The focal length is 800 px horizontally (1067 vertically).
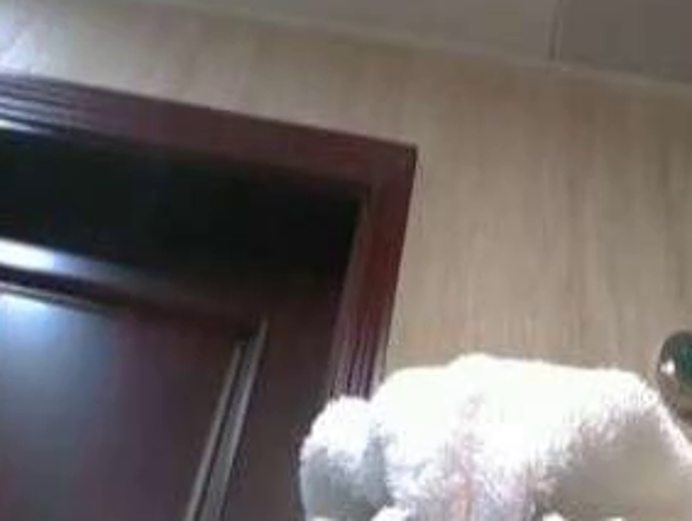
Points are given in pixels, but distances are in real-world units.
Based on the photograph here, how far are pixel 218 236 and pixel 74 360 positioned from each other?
26.0 cm

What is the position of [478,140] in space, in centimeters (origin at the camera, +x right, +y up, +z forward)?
(22.2, 15.2, 131.1)

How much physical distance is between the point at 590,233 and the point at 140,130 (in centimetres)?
71.9

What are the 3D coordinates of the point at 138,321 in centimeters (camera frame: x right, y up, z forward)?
(-31.7, -6.8, 126.0)

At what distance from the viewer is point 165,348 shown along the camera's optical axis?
1232 millimetres

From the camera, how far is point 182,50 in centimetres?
143.8

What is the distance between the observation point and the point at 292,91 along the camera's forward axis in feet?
4.528

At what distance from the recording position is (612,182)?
4.133 ft

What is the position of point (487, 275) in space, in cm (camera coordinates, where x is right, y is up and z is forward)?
(21.0, -1.4, 115.8)

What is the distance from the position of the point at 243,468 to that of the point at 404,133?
1.605 feet

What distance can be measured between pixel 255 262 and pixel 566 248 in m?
0.494

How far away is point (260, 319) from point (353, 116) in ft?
0.998

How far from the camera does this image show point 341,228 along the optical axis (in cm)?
126.1

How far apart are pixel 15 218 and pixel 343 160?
1.815 feet

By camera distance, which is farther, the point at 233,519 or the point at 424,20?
the point at 424,20

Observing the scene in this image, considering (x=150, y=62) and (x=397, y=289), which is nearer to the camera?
(x=397, y=289)

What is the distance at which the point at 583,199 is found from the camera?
48.88 inches

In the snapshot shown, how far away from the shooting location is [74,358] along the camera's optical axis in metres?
1.222

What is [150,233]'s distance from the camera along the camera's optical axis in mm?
1335

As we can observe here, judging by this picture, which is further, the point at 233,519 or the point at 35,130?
the point at 35,130

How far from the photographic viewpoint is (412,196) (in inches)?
48.91
